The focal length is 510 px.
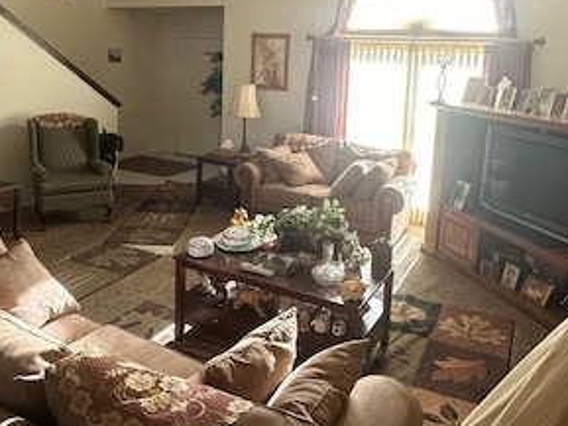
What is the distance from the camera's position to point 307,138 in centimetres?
497

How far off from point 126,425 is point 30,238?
3.55 m

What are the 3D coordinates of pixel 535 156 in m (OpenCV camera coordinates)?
(1.68, -0.41, 3.31)

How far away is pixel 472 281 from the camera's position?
3745 mm

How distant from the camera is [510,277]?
3466 mm

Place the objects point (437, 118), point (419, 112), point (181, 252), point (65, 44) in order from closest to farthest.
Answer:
point (181, 252)
point (437, 118)
point (419, 112)
point (65, 44)

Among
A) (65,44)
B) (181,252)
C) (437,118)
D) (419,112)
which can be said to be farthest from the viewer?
(65,44)

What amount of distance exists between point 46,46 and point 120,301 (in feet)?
9.82

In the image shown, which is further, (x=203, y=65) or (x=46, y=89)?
(x=203, y=65)

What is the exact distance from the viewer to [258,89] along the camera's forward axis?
5.53 meters

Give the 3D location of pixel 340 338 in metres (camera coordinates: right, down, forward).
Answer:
(0.28, 0.58, 2.58)

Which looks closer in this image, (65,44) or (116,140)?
(116,140)

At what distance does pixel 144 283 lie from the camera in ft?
11.4

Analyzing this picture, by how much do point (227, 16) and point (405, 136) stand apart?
97.1 inches

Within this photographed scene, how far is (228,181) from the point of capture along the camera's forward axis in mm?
5328

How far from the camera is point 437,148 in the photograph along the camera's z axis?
13.3 feet

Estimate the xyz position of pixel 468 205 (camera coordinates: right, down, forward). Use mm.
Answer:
(1410, -95, 3850)

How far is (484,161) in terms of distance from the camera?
146 inches

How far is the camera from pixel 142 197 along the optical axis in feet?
17.8

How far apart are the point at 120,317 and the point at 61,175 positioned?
2106 millimetres

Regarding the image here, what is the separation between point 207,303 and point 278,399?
1.63 meters

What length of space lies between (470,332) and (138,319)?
191cm

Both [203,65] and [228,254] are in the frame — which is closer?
[228,254]
